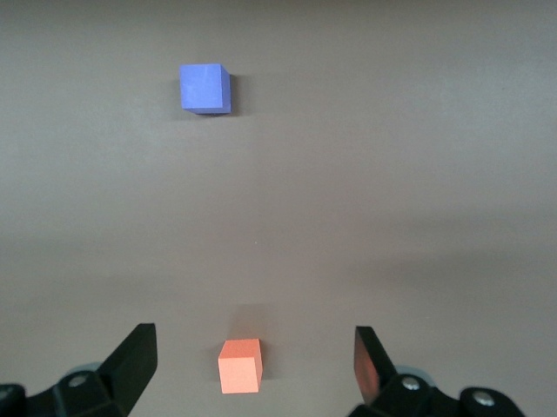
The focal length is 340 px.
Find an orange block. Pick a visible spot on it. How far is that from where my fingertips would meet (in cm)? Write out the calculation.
Where the fingertips would meet: pixel (258, 332), depth ≈ 16.4 cm
Orange block: pixel (239, 366), depth ≈ 54.3 cm
Ahead = object depth - fingertip depth = 54.3 - 16.4 = 37.9 cm
Right of the fingertips ≈ -5.5 cm
Down from the fingertips ≈ 19.4 cm
Total distance = √(ahead² + right² + down²) = √(37.9² + (-5.5)² + 19.4²) = 42.9 cm
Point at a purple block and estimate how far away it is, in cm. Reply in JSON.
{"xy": [206, 87], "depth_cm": 47.4}
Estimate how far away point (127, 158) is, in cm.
55.8
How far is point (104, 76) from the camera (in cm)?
54.0
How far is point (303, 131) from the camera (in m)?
0.537
